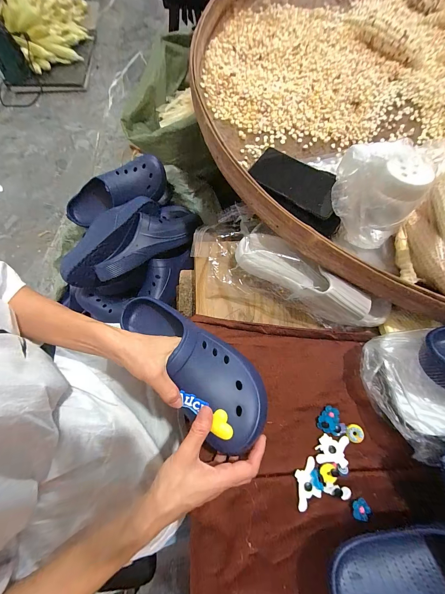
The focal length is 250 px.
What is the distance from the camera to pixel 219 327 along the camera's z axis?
1.370 feet

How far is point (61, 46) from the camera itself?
5.881ft

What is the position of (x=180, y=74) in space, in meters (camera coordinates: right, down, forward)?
(-0.184, -0.971, 1.079)

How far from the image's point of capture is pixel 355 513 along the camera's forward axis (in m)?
0.33

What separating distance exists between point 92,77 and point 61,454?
8.623 ft

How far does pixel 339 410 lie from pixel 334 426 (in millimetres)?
26

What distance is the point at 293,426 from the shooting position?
37.3cm

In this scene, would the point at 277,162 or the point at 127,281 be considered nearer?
the point at 277,162

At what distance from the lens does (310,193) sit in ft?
1.41

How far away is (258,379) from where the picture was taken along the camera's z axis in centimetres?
34.8

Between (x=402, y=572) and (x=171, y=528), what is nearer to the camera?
(x=402, y=572)

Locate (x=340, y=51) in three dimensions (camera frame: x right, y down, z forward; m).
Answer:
(0.291, -0.606, 0.610)

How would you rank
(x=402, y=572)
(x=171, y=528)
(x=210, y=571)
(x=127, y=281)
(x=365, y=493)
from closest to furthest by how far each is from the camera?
(x=402, y=572) < (x=210, y=571) < (x=365, y=493) < (x=171, y=528) < (x=127, y=281)

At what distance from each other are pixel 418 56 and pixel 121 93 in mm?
1938

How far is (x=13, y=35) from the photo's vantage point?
1.72 meters

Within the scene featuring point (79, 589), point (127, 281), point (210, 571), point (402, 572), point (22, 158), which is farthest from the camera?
point (22, 158)

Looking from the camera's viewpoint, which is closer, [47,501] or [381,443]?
[47,501]

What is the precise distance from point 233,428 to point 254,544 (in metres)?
0.17

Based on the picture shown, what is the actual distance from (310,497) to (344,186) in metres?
0.44

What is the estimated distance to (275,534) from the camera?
327mm

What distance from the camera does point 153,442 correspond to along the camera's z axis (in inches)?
16.39

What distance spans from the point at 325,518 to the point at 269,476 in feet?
0.29

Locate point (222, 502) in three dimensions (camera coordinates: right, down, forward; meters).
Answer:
(0.000, 0.282, 0.338)
